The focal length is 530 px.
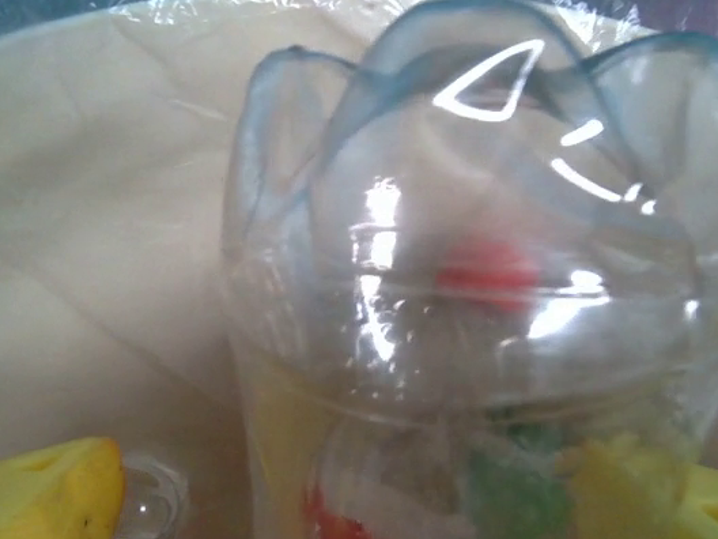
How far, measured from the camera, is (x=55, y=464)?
77mm

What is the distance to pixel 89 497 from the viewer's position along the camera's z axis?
8.1cm

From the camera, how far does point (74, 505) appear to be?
7.6 cm

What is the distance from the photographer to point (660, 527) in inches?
2.74

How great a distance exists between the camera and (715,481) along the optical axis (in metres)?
0.075

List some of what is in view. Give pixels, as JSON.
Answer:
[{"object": "clear red-labelled bottle", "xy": [473, 290]}]
